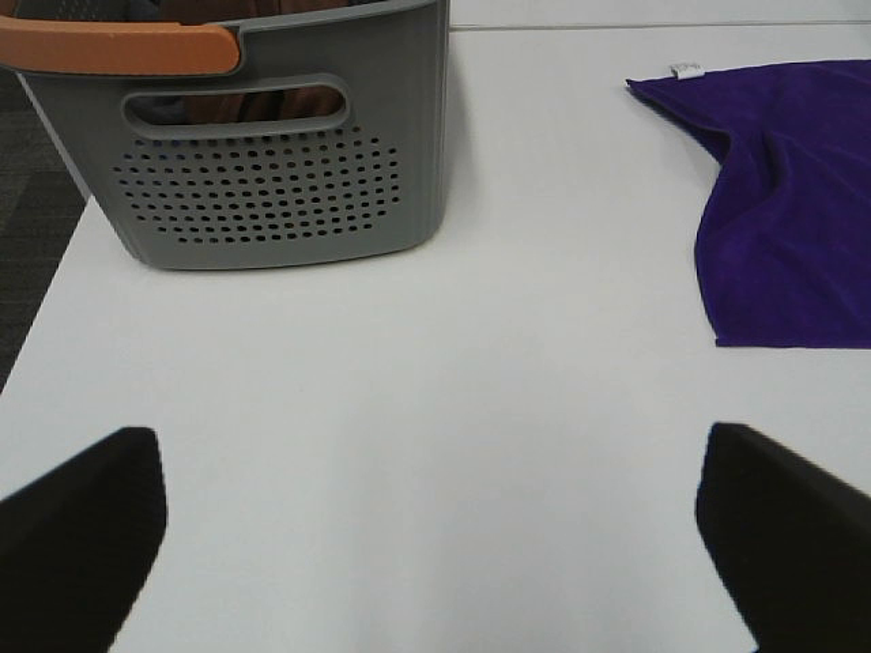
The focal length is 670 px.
Input: In the wrist view, how should the gripper be shifted to sit in line with the orange handle located at x=34, y=46 (centimeters)? Number only. Count right and up as positive.
Output: (-19, 7)
Input: how far forward along the approach axis is the orange handle located at x=34, y=46 relative to the finger tips
Report lengths in centimeters. Number only.
Output: 26
